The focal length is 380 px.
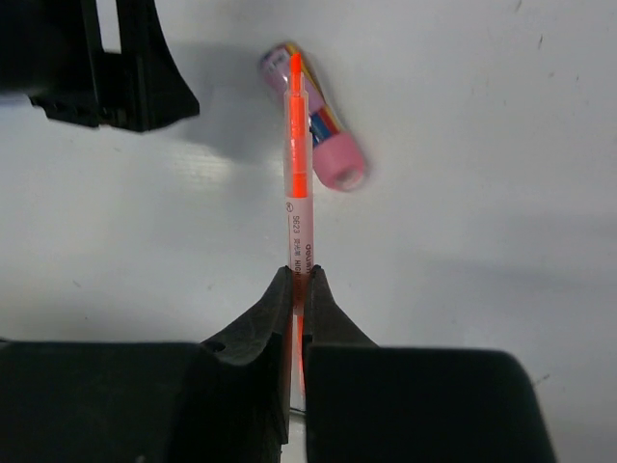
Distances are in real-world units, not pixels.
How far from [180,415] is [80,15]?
0.854ft

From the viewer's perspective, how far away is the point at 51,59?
8.34 inches

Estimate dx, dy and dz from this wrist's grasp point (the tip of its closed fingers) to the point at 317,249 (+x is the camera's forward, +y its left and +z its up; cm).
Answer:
(21.8, -0.7, -0.1)

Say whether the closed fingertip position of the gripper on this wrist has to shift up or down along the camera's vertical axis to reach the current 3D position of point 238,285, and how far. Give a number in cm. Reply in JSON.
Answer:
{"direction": "down", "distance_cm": 3.9}

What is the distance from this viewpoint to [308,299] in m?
0.109

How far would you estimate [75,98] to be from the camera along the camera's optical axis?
243mm

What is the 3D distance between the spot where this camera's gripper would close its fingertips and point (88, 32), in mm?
198

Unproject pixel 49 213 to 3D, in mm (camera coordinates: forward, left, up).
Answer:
(425, 304, 17)

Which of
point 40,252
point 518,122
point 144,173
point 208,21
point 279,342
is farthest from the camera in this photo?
point 40,252

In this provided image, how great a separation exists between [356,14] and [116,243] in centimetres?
33.9

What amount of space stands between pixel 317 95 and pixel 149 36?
13.7cm

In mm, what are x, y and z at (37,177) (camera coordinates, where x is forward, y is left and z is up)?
(425, 318, 58)

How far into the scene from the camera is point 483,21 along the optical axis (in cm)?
32.5

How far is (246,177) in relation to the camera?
0.376m

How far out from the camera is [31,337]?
0.444m

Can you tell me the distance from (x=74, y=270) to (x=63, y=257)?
0.069 ft

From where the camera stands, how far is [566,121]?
318 millimetres

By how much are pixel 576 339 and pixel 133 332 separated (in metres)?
0.440

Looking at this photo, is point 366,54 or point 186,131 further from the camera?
point 186,131

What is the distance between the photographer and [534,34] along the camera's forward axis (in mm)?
318

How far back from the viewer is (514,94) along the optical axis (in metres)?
0.324

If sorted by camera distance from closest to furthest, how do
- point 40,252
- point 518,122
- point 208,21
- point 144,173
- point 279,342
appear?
point 279,342, point 518,122, point 208,21, point 144,173, point 40,252

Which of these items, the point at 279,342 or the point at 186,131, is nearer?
the point at 279,342

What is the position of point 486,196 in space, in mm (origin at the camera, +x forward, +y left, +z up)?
(335, -150, 29)

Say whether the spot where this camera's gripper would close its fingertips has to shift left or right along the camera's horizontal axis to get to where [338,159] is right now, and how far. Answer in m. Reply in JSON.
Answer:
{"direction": "right", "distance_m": 0.024}

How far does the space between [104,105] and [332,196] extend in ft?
0.653

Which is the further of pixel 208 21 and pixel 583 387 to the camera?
pixel 208 21
